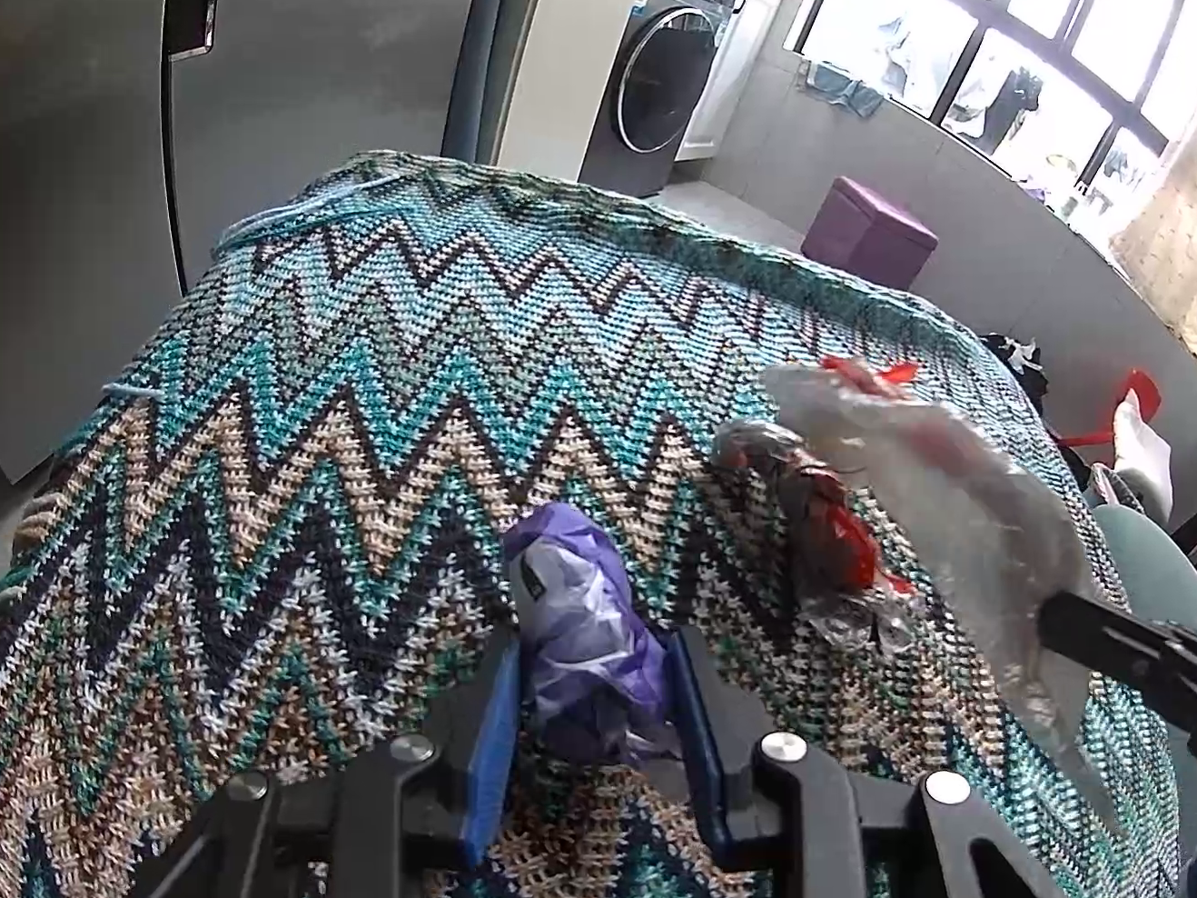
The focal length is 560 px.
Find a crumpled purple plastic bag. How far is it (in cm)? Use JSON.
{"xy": [582, 612], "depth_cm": 11.4}
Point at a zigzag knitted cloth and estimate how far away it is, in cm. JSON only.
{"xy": [242, 447], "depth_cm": 15.8}
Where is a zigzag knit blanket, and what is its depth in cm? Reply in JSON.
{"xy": [289, 447], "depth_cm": 16.4}
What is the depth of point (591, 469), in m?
0.20
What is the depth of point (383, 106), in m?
0.68
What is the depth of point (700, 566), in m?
0.18
